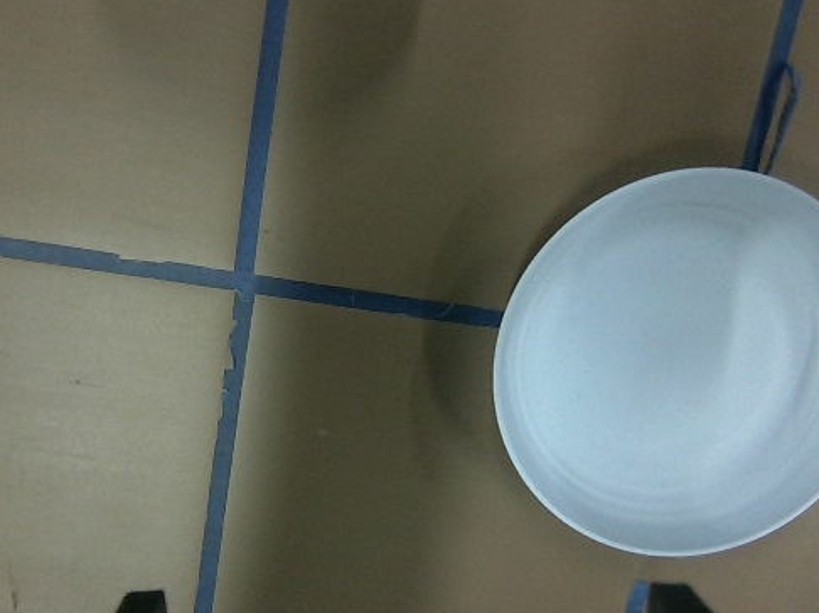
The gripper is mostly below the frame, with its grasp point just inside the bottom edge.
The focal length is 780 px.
Input: What's the left-right and up-down distance between where the gripper is pointing and the plate seen at x=683, y=361 (metres)? Positive means right and up.
Output: [+0.167, +0.008]
Input: how far is the plate seen at x=683, y=361 in front of gripper along the direction its pointing
(in metres)
Output: 0.258
